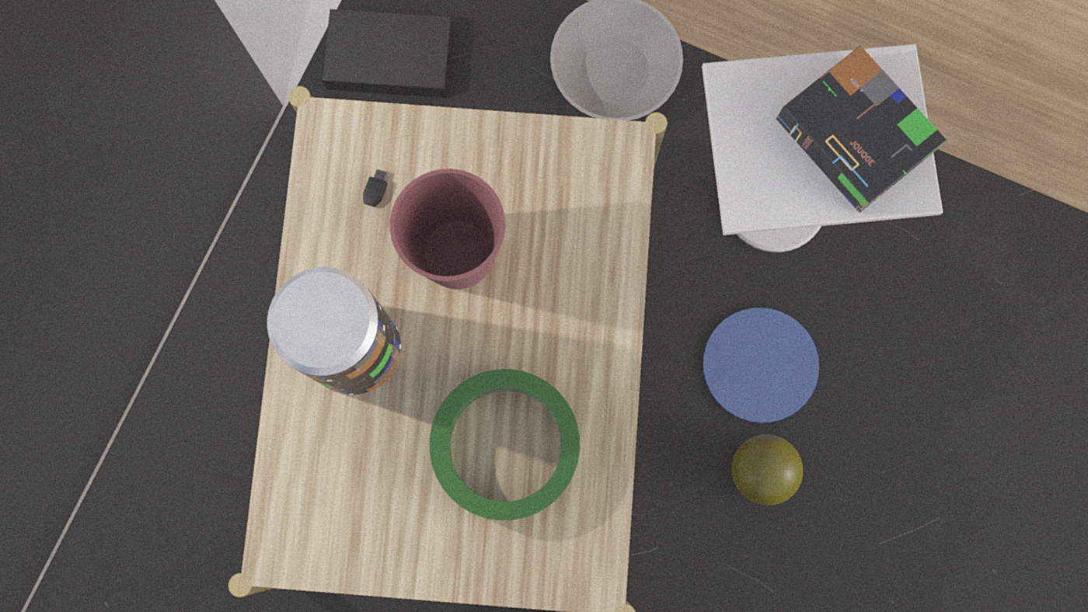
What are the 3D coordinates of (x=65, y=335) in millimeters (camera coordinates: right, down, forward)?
(-650, 40, 1590)

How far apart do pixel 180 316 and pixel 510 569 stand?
1.296 ft

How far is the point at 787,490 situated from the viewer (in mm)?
925

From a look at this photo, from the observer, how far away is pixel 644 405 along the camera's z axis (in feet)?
3.23

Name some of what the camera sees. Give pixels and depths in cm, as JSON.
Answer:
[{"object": "ball", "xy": [767, 470], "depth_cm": 91.9}, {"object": "bowl", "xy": [616, 59], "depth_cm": 103.5}]

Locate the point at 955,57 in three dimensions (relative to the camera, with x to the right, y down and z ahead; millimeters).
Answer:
(444, -268, 1261)

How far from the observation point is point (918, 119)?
2.664 ft

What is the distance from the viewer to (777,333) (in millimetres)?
991

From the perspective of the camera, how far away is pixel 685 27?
147.7 cm

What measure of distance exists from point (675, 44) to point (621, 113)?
75mm

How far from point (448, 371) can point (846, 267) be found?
1.270 ft

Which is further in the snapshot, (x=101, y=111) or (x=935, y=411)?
(x=101, y=111)

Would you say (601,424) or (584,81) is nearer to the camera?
(601,424)

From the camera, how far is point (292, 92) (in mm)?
849

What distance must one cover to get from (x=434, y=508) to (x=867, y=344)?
0.41 meters

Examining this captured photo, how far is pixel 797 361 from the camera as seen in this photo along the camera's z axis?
987 mm

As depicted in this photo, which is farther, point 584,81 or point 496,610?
point 584,81

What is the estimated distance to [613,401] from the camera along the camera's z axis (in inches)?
31.84
